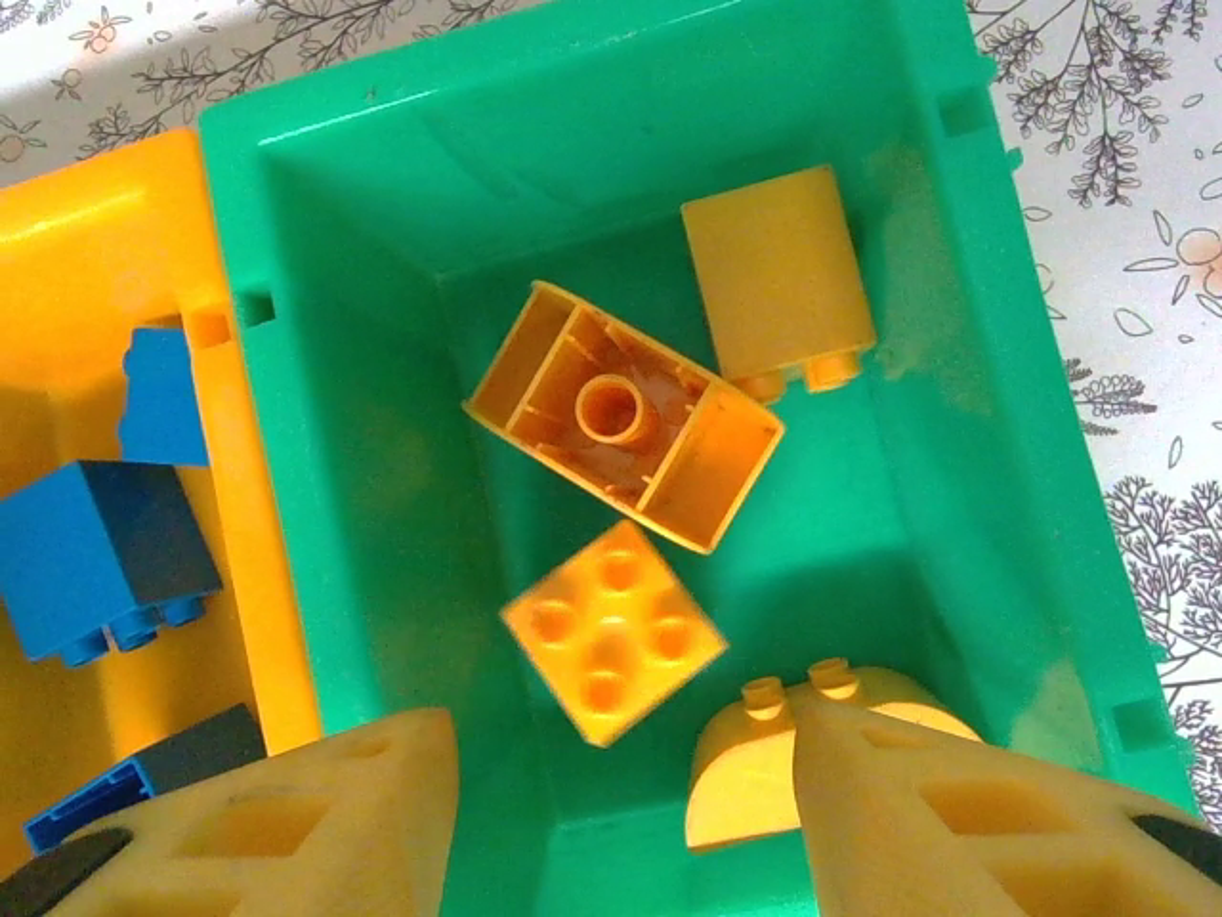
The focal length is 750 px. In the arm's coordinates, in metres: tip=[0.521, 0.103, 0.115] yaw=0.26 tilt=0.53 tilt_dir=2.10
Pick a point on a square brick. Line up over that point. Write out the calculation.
Square brick: pixel (611, 660)
Going straight down, the gripper lands at: (664, 661)
Error right in the image: about -0.010 m
Error up in the image: about 0.001 m
Image right, in the arm's axes = (cos(yaw), sin(yaw)) = (cos(0.26), sin(0.26)) = (0.966, 0.257)
Image up, in the arm's axes = (-sin(yaw), cos(yaw)) = (-0.257, 0.966)
Move = error right * image right + error up * image up = -0.010 * (0.966, 0.257) + 0.001 * (-0.257, 0.966) = (-0.010, -0.002) m
Target = tip + move = (0.521, 0.103) + (-0.010, -0.002) = (0.511, 0.101) m
Distance to move = sqrt((-0.010)^2 + (-0.002)^2) = 0.010 m
Lined up before the move (within 0.02 m)? 0.010 < 0.02, so yes
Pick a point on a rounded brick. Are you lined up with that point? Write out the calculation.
Rounded brick: pixel (755, 774)
Going straight down, the gripper lands at: (664, 661)
Error right in the image: about 0.017 m
Error up in the image: about -0.025 m
Image right, in the arm's axes = (cos(yaw), sin(yaw)) = (cos(0.26), sin(0.26)) = (0.966, 0.257)
Image up, in the arm's axes = (-sin(yaw), cos(yaw)) = (-0.257, 0.966)
Move = error right * image right + error up * image up = 0.017 * (0.966, 0.257) + (-0.025) * (-0.257, 0.966) = (0.023, -0.020) m
Target = tip + move = (0.521, 0.103) + (0.023, -0.020) = (0.544, 0.083) m
Distance to move = sqrt(0.023^2 + (-0.020)^2) = 0.030 m
Lined up (within 0.02 m)? 0.030 >= 0.02, so no
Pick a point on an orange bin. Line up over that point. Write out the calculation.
Orange bin: pixel (96, 249)
Going straight down, the gripper lands at: (664, 661)
Error right in the image: about -0.102 m
Error up in the image: about 0.079 m
Image right, in the arm's axes = (cos(yaw), sin(yaw)) = (cos(0.26), sin(0.26)) = (0.966, 0.257)
Image up, in the arm's axes = (-sin(yaw), cos(yaw)) = (-0.257, 0.966)
Move = error right * image right + error up * image up = -0.102 * (0.966, 0.257) + 0.079 * (-0.257, 0.966) = (-0.119, 0.050) m
Target = tip + move = (0.521, 0.103) + (-0.119, 0.050) = (0.402, 0.153) m
Distance to move = sqrt((-0.119)^2 + 0.050^2) = 0.129 m
Lined up before the move (within 0.02 m)? 0.129 >= 0.02, so no
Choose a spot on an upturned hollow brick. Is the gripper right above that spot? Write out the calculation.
Upturned hollow brick: pixel (627, 411)
Going straight down, the gripper lands at: (664, 661)
Error right in the image: about -0.007 m
Error up in the image: about 0.049 m
Image right, in the arm's axes = (cos(yaw), sin(yaw)) = (cos(0.26), sin(0.26)) = (0.966, 0.257)
Image up, in the arm's axes = (-sin(yaw), cos(yaw)) = (-0.257, 0.966)
Move = error right * image right + error up * image up = -0.007 * (0.966, 0.257) + 0.049 * (-0.257, 0.966) = (-0.019, 0.046) m
Target = tip + move = (0.521, 0.103) + (-0.019, 0.046) = (0.502, 0.149) m
Distance to move = sqrt((-0.019)^2 + 0.046^2) = 0.050 m
Lined up (within 0.02 m)? 0.050 >= 0.02, so no
